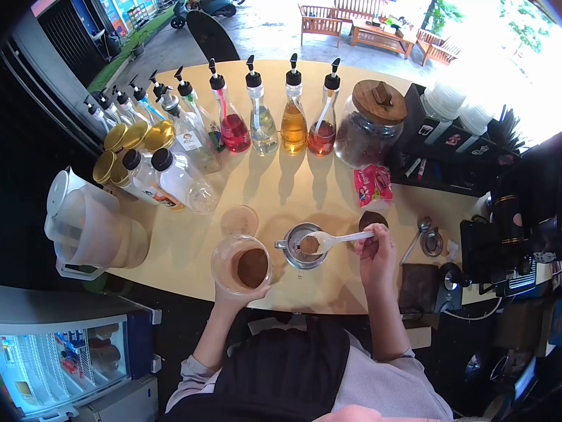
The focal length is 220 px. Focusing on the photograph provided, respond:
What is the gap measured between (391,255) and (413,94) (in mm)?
348

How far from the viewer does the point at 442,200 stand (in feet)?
1.697

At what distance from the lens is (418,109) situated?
1.133 feet

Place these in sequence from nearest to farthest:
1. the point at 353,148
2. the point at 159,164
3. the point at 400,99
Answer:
the point at 159,164, the point at 400,99, the point at 353,148

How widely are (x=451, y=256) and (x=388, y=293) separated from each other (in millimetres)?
312

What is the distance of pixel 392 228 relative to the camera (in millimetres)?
506

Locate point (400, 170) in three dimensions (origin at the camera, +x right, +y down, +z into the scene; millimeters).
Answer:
(315, -110, 504)

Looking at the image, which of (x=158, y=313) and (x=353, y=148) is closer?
(x=353, y=148)

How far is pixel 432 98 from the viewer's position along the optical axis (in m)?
0.315

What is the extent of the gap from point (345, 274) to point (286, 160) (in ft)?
1.083

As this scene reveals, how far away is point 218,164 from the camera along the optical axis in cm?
56.9

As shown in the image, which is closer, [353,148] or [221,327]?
[221,327]

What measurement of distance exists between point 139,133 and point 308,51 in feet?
10.359

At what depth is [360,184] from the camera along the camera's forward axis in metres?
0.525

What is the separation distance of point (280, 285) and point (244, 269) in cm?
9.5

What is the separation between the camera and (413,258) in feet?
1.539

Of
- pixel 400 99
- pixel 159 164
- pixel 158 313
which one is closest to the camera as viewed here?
pixel 159 164

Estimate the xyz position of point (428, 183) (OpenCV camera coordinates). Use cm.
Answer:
(43.5, -8.4, 52.5)

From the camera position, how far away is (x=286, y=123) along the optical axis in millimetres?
479

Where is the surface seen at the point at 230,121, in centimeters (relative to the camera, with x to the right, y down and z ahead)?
(-12.9, -22.9, 50.7)

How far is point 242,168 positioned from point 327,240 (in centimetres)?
33.2

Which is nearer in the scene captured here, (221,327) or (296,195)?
(221,327)

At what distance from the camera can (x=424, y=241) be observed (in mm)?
492
